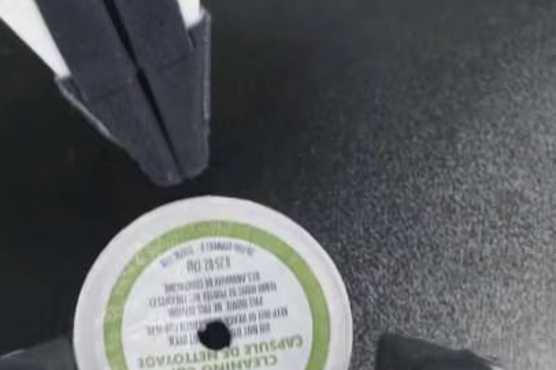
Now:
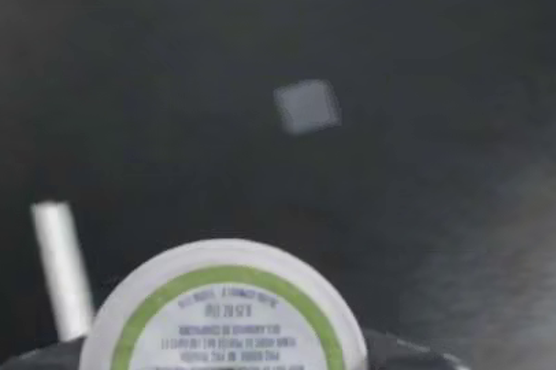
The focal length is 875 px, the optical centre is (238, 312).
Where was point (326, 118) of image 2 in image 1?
out of view
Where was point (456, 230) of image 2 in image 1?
[350, 27]
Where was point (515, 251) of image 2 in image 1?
[434, 60]
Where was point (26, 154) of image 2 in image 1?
out of view
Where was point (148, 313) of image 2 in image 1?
moved
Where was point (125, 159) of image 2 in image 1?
out of view
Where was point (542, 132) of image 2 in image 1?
out of view
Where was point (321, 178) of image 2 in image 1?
out of view
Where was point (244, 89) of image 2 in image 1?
out of view
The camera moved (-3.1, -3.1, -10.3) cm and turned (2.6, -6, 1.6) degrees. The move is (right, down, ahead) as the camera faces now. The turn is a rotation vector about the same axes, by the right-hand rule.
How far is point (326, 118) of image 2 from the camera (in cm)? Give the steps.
Match in image 1: out of view, so can't triangulate
Depth by eye ≈ 32.3 cm
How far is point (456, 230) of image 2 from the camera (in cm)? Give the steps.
Match in image 1: (350, 27)
Lens distortion: small
Without the rotation = (350, 27) rotated by (-2.6, 6, -1.6) degrees = (435, 61)
Parallax in y = 61 - 230 = -169 px
Pixels from centre = 61 - 312 = -251 px
Depth = (focal length * move down - pixels from centre * move ahead) / parallax = (875 * (-3.1) - (-251) * (-10.3)) / (-169) = (-2712.5 - 2585.3) / (-169) = -5297.8 / (-169) = 31.3 cm
